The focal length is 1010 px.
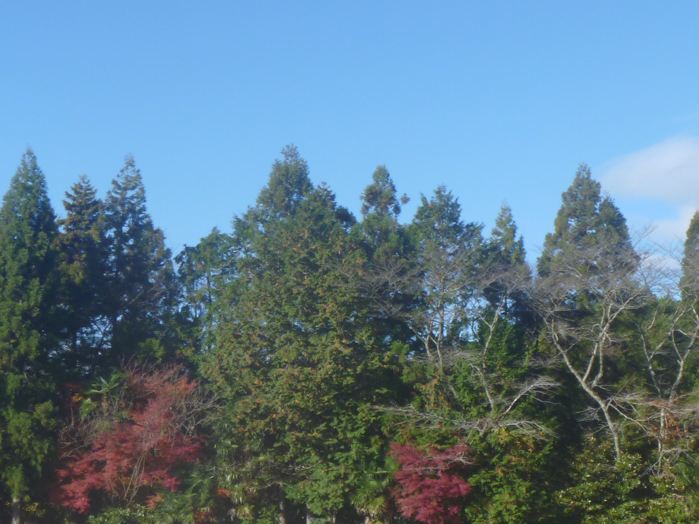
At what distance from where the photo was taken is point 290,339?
99.4 ft

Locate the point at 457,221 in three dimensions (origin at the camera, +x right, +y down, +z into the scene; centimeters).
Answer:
(488, -181, 4536)

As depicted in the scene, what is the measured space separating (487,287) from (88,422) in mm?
13222

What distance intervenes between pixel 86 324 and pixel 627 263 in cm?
2034

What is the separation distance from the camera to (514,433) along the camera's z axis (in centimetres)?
2723

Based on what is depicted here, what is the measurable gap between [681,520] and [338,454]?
9454 mm

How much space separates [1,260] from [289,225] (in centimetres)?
987

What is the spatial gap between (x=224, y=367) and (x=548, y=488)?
34.6 feet

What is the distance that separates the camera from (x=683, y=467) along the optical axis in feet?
85.2

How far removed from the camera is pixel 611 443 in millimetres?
28016

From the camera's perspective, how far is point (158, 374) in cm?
3225

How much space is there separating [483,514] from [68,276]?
709 inches

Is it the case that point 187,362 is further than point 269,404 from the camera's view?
Yes

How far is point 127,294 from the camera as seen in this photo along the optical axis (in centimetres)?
4388

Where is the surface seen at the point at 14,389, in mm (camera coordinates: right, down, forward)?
(-10558, 4036, 32577)

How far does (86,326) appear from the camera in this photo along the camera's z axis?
39557mm

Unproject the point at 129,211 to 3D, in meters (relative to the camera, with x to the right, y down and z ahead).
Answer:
(-10.13, -2.32, 47.29)

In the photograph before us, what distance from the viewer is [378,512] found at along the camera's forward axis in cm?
2828

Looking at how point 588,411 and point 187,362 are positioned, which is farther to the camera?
point 187,362

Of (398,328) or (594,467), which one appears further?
(398,328)

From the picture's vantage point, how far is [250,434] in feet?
97.7
